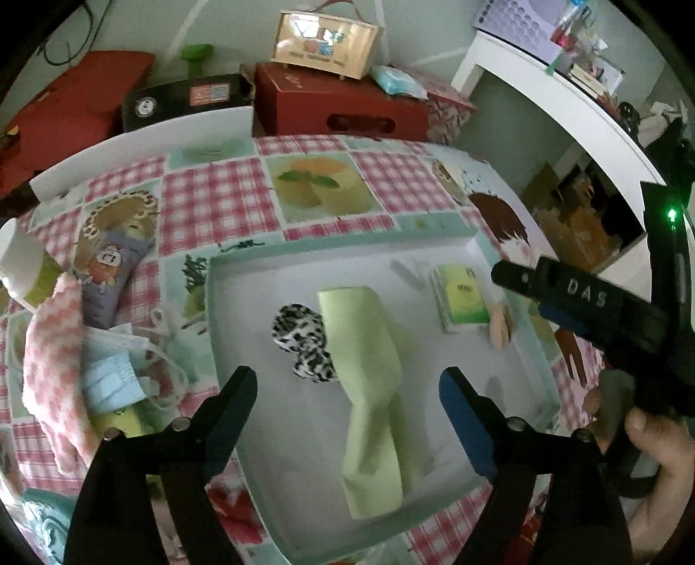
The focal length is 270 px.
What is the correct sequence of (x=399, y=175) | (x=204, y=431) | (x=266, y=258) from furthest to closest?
(x=399, y=175)
(x=266, y=258)
(x=204, y=431)

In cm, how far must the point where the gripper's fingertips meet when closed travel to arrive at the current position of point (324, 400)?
6.6

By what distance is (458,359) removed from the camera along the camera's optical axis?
8.88 inches

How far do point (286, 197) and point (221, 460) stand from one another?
0.252m

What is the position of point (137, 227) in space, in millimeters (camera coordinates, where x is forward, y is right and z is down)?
(204, -213, -73)

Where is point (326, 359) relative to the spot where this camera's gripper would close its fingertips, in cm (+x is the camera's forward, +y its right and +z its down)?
(1.9, -1.1, 0.0)

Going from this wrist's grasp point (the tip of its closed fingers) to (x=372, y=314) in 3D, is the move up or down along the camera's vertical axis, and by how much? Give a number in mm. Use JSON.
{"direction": "up", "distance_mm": 27}

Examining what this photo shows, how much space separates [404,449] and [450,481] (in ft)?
0.191

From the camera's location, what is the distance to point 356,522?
0.143 meters

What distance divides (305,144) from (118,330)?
1.013 ft

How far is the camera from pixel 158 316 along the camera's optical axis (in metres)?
0.177

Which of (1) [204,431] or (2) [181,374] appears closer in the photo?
(1) [204,431]

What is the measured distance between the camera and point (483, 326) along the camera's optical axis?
232mm

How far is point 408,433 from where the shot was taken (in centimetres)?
18.4

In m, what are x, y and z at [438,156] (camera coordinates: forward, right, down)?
(0.399, 0.160, -0.248)

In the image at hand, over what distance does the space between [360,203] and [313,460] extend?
255 millimetres

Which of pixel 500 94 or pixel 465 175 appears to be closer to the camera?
pixel 465 175

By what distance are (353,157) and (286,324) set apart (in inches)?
10.65

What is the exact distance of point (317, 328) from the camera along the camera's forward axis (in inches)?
5.82

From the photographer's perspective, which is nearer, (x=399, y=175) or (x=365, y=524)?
(x=365, y=524)

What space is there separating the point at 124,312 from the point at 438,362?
0.277 meters

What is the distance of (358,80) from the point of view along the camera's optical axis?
41.9 centimetres

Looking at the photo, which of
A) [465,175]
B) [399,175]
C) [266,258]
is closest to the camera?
[266,258]

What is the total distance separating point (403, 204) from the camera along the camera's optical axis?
0.306m

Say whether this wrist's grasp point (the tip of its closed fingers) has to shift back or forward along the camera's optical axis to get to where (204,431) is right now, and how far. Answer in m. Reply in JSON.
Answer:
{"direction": "back", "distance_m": 0.064}

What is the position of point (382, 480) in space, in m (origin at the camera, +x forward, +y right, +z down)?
(0.153, 0.025, 0.126)

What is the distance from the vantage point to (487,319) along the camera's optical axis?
0.748ft
